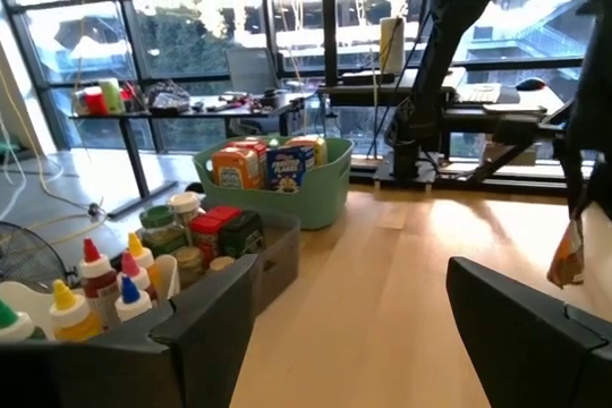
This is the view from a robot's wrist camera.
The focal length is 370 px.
Query: Dragging a cursor across the photo from the right edge to the left edge, which would it pass first, the yellow-tipped bottle located at (142, 254) or the tiny bottle located at (14, 328)?
Result: the yellow-tipped bottle
Query: When passing the yellow-tipped bottle located at (142, 254) over to the tiny bottle located at (14, 328), does the object travel rightward in the photo?
Result: no
Query: Counting pixel rows from the top of the image, which of the yellow-tipped bottle located at (142, 254) or the tiny bottle located at (14, 328) has the lower row index?
Result: the yellow-tipped bottle
Query: If the small bottle located at (77, 322) were pushed sideways toward the image's nearest edge, would it go right or left?
Result: left
Query: Turn this picture through a half turn: is the small bottle located at (77, 322) then on the left or right of it?
Result: right
